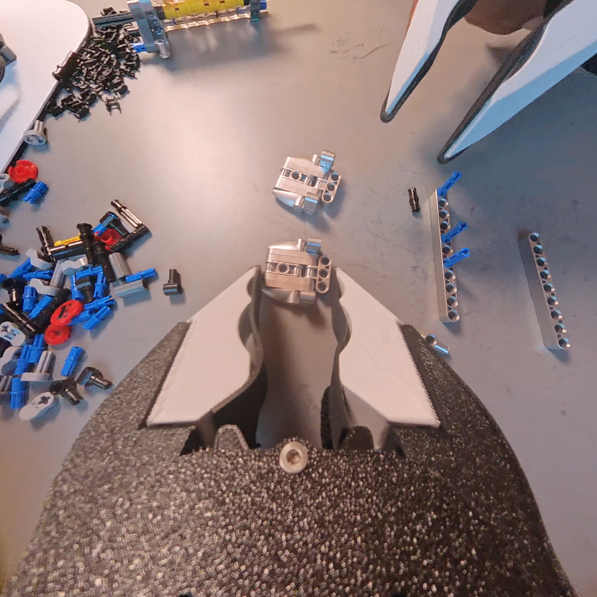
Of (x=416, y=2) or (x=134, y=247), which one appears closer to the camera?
(x=416, y=2)

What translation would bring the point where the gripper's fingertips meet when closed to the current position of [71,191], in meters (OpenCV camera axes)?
(-0.148, -0.055, 0.011)

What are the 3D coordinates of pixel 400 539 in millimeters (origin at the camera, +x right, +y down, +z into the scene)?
(17, 40, 42)

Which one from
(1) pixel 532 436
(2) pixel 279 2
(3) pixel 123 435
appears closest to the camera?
(3) pixel 123 435

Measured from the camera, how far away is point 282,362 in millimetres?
144

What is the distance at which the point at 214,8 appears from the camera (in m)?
0.183

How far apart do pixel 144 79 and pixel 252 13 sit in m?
0.097

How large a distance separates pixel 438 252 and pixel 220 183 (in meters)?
0.147

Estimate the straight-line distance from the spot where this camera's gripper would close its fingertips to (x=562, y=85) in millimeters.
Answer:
253

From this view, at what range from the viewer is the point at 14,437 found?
0.431 feet

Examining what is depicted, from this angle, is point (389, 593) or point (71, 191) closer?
point (389, 593)

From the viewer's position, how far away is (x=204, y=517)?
1.72 inches

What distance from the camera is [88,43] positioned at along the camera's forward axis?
7.36 inches

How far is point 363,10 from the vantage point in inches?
8.05

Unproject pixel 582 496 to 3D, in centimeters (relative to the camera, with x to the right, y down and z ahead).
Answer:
(14.8, 10.4, 13.1)

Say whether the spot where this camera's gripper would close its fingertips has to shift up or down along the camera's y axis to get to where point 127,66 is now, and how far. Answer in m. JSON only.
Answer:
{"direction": "up", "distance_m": 0.156}

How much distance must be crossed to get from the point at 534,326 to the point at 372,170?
0.462 ft

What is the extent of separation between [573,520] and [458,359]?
3.66 inches

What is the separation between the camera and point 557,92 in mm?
190

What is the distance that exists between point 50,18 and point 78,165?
13.1 centimetres

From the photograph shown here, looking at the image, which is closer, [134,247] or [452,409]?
[452,409]

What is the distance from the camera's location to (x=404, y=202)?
0.168 meters

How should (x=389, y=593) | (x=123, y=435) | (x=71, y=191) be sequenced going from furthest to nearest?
(x=71, y=191) → (x=123, y=435) → (x=389, y=593)

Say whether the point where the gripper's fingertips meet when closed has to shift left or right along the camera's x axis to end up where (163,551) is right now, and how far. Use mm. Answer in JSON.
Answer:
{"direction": "left", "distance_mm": 22}

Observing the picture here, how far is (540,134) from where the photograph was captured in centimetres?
18.2

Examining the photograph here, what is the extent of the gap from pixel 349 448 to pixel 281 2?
313 millimetres

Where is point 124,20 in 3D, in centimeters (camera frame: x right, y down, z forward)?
(-12.2, -19.5, 17.6)
